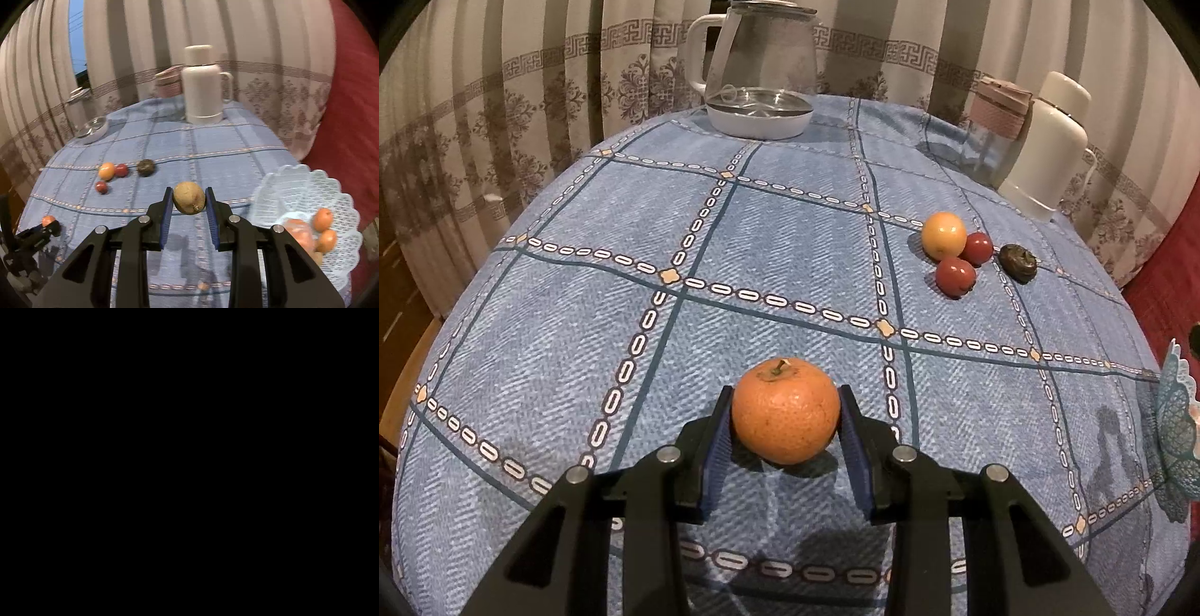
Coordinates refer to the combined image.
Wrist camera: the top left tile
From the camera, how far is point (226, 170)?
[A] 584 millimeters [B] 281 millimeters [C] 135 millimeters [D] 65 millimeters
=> B
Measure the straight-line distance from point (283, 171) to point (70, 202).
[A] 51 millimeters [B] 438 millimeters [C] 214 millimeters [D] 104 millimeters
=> B
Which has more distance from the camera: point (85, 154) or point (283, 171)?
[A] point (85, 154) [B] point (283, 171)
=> A
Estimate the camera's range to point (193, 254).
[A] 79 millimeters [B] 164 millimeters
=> B
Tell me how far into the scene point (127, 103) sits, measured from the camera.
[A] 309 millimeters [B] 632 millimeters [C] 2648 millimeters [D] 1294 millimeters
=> B
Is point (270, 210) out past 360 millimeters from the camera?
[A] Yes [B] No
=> B
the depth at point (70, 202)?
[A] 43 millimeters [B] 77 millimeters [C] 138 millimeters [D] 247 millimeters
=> D
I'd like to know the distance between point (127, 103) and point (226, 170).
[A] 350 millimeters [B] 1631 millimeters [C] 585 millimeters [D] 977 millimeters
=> C
